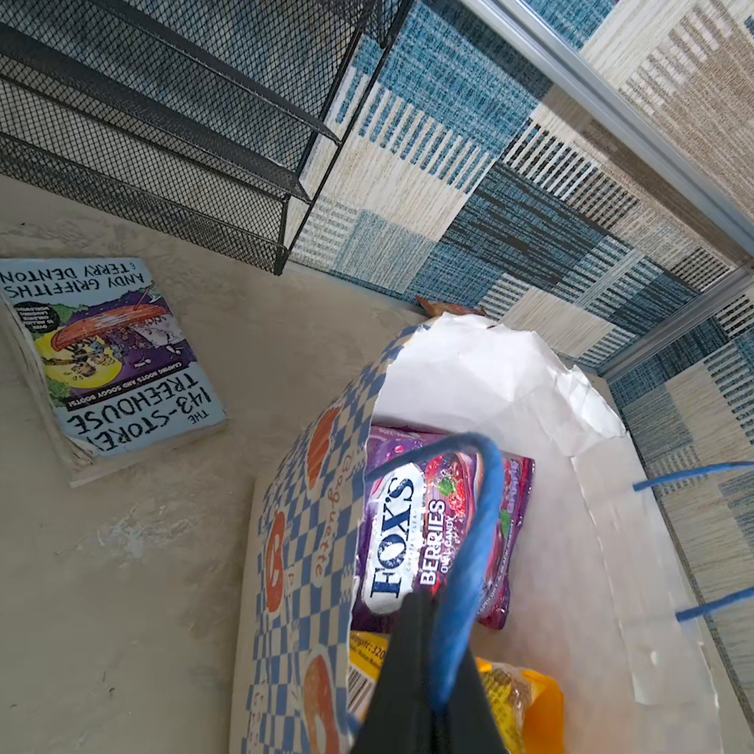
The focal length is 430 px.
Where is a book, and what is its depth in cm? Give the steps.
Location: (118, 384)
Edge pixels: (64, 259), (150, 455)
Size in pixels = √((150 - 64)² + (455 - 259)²) = 214 px
Real size ≈ 20.1 cm
Distance = focal length × real size / size in pixels = 430 × 20.1 / 214 = 40.4 cm
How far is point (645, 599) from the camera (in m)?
0.28
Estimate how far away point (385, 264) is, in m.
0.68
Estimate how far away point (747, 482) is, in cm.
75.9
